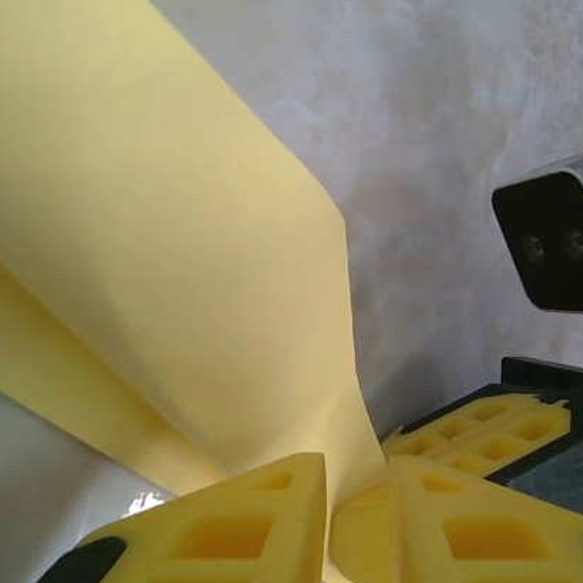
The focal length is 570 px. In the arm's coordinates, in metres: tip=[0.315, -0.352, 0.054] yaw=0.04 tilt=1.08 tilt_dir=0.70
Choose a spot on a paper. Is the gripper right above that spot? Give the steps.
Paper: pixel (75, 135)
Spot straight below the gripper: (203, 454)
Error right in the image ~ -0.032 m
Error up in the image ~ 0.058 m
Image right, in the arm's axes = (cos(yaw), sin(yaw)) = (cos(0.04), sin(0.04)) = (0.999, 0.040)
Image up, in the arm's axes = (-sin(yaw), cos(yaw)) = (-0.040, 0.999)
Move = error right * image right + error up * image up = -0.032 * (0.999, 0.040) + 0.058 * (-0.040, 0.999) = (-0.034, 0.057) m
New position = tip + move = (0.315, -0.352) + (-0.034, 0.057) = (0.281, -0.295) m
Distance to move = sqrt((-0.034)**2 + 0.057**2) = 0.066 m
Lined up (within 0.02 m)? 0.066 >= 0.02, so no
